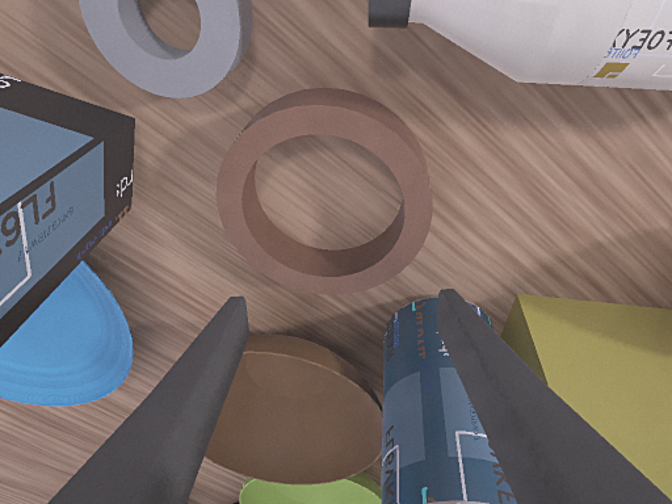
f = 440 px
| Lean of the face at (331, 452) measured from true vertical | 35° |
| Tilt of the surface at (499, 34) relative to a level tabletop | 41° |
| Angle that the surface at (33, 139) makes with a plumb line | 0° |
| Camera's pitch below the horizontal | 54° |
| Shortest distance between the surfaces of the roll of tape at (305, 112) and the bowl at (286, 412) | 1.2 inches |
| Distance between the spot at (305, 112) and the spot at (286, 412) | 9.0 inches |
